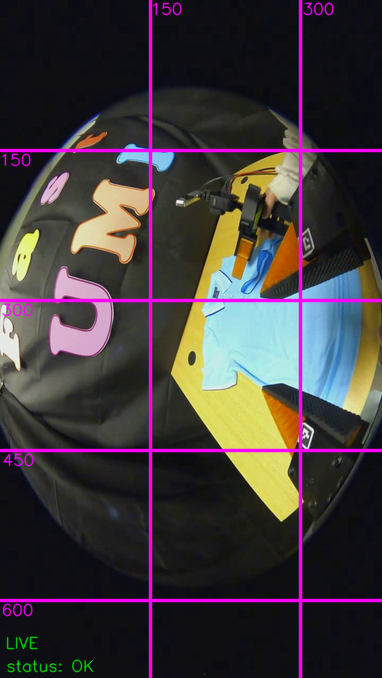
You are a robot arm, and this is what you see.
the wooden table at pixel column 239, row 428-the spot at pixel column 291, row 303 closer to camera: the spot at pixel column 291, row 303
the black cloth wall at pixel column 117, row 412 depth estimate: 590 mm
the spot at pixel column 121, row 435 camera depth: 594 mm
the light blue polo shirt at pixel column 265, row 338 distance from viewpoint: 347 mm
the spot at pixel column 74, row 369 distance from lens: 481 mm
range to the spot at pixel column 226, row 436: 377 mm
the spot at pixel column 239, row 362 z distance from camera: 403 mm
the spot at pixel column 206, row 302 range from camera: 565 mm
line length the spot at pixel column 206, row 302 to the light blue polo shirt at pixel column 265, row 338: 285 mm
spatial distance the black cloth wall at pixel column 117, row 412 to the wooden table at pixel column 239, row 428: 549 mm
